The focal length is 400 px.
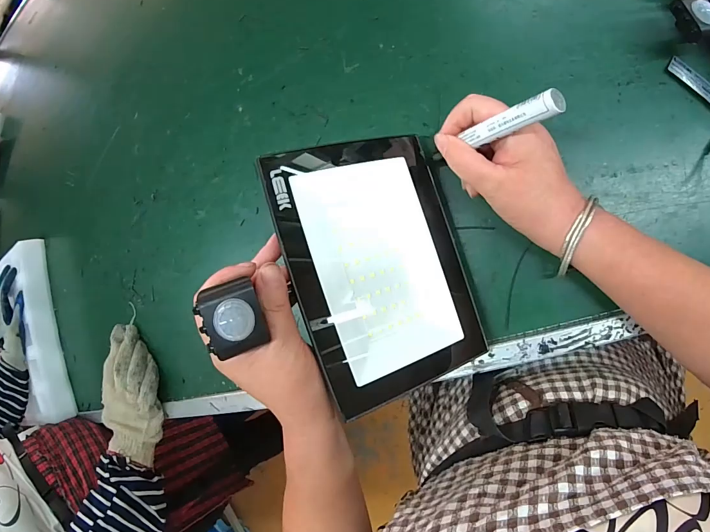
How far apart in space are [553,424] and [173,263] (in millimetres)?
423

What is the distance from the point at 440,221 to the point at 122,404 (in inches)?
17.43

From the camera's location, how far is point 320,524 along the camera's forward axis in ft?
0.90

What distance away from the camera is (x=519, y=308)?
0.30 metres

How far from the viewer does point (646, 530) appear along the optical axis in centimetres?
11.1

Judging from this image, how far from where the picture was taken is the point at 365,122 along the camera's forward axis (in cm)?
33.8

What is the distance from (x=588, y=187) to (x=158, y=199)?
1.507 ft

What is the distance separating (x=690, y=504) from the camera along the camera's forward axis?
0.11 meters

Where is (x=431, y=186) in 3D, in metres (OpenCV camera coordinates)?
(0.059, -0.064, 0.307)

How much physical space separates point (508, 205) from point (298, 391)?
0.18 metres

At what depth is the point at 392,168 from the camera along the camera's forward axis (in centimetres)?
29.8

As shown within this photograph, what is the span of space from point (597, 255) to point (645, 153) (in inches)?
4.83

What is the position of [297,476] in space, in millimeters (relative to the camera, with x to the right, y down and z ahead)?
(-50, 159, 271)

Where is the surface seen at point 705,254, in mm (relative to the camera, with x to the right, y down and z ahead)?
(297, -19, 239)

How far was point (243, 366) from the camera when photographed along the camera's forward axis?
235 mm

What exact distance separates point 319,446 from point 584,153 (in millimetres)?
308

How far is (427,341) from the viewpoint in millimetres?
278

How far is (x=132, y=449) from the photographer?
423 millimetres
